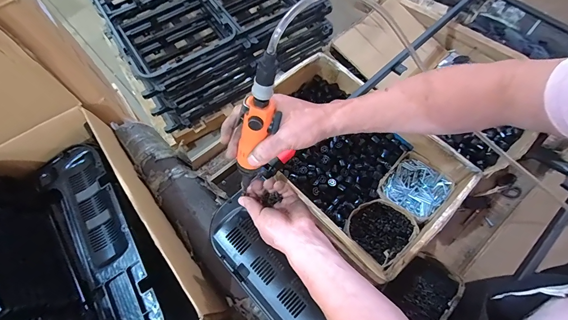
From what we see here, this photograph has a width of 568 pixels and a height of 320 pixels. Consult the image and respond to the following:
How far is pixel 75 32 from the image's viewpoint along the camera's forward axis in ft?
6.927

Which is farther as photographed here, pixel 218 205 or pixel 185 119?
pixel 185 119

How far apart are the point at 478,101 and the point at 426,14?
27.23 inches

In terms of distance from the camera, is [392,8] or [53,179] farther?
[392,8]

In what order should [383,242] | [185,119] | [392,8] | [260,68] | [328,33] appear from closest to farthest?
[260,68] < [383,242] < [392,8] < [185,119] < [328,33]

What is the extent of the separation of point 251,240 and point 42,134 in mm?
526

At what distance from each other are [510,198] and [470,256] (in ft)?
0.721

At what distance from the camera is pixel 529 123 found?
1.226ft

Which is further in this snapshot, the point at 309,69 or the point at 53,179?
the point at 309,69

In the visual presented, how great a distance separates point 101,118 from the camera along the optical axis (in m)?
0.728

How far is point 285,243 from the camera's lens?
1.531ft

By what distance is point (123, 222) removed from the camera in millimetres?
601

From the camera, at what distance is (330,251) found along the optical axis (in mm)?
451

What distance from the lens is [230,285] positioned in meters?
0.591

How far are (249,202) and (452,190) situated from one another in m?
0.515

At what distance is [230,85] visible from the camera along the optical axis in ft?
5.609

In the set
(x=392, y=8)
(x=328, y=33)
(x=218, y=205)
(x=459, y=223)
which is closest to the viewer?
(x=218, y=205)

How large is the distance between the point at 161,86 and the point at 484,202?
130.6 centimetres

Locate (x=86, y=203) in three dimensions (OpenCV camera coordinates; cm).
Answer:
(-41.5, 9.1, 64.1)

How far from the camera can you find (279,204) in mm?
539

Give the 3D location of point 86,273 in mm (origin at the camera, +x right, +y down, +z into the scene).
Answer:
(-386, 221, 595)

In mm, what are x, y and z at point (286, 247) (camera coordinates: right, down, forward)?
(4, 133, 465)

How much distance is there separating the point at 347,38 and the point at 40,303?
937mm
